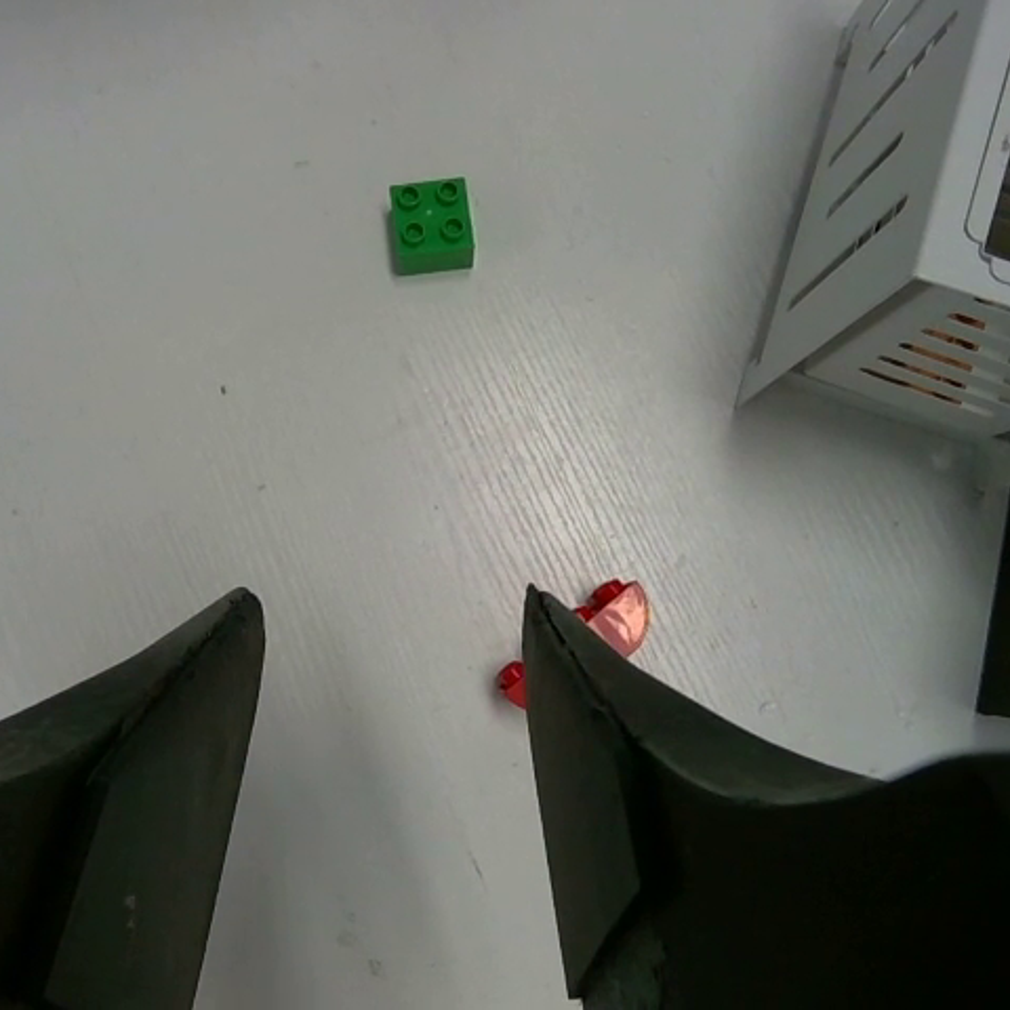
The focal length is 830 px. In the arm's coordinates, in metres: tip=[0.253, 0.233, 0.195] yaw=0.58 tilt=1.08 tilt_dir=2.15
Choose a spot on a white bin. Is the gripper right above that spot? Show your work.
White bin: at (937, 295)
Where the gripper would land: (408, 647)
Gap right in the picture ≈ 0.144 m
Gap up in the picture ≈ 0.088 m
Picture right, in the arm's axes = (cos(yaw), sin(yaw)) = (cos(0.58), sin(0.58)) = (0.836, 0.548)
Picture up, in the arm's axes = (-sin(yaw), cos(yaw)) = (-0.548, 0.836)
Move = gap right × picture right + gap up × picture up = 0.144 × (0.836, 0.548) + 0.088 × (-0.548, 0.836) = (0.072, 0.152) m
Target = tip + move = (0.253, 0.233) + (0.072, 0.152) = (0.325, 0.385) m
Length of the move = √(0.072² + 0.152²) = 0.168 m
Lined up (within 0.02 m)? 0.168 ≥ 0.02, so no
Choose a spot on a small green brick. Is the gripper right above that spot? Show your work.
Small green brick: at (432, 215)
Where the gripper would land: (408, 647)
Gap right in the picture ≈ 0.009 m
Gap up in the picture ≈ 0.173 m
Picture right, in the arm's axes = (cos(yaw), sin(yaw)) = (cos(0.58), sin(0.58)) = (0.836, 0.548)
Picture up, in the arm's axes = (-sin(yaw), cos(yaw)) = (-0.548, 0.836)
Move = gap right × picture right + gap up × picture up = 0.009 × (0.836, 0.548) + 0.173 × (-0.548, 0.836) = (-0.087, 0.150) m
Target = tip + move = (0.253, 0.233) + (-0.087, 0.150) = (0.166, 0.383) m
Length of the move = √((-0.087)² + 0.150²) = 0.173 m
Lined up (within 0.02 m)? 0.173 ≥ 0.02, so no
